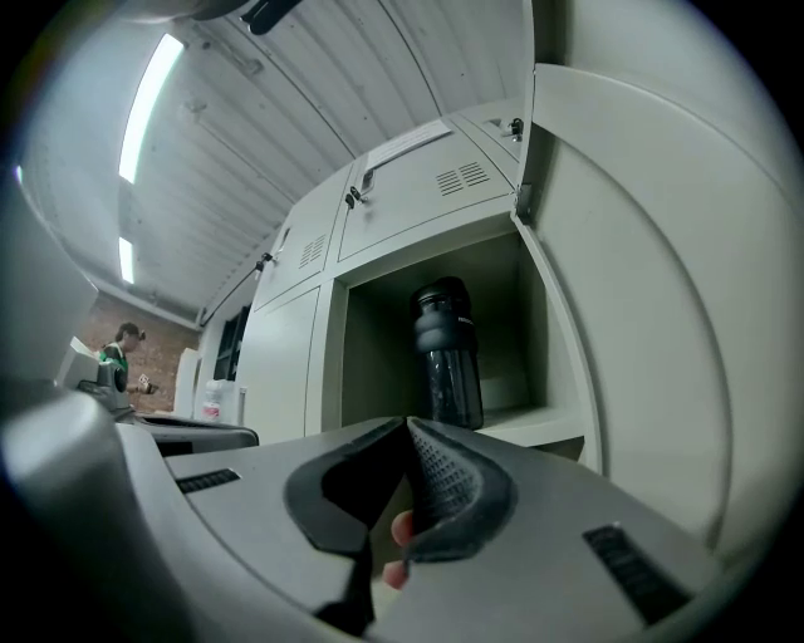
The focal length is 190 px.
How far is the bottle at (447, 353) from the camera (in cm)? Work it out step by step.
Real span: about 6.7 cm
Opposite edges: (422, 356), (476, 351)
Span in pixels = sqrt((476 - 422)^2 + (356 - 351)^2) = 54 px
Depth = focal length * real span / span in pixels = 190 * 6.7 / 54 = 23.6 cm
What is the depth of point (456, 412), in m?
0.199
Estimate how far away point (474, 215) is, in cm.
19.3
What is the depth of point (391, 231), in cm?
24.7
